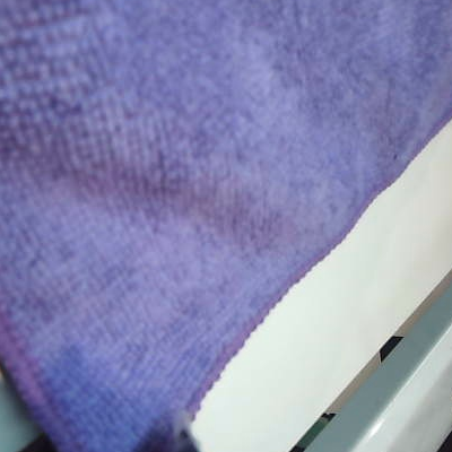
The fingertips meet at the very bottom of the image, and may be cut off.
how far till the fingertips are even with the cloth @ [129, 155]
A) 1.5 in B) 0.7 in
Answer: B
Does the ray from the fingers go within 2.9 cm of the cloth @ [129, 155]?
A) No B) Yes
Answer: A
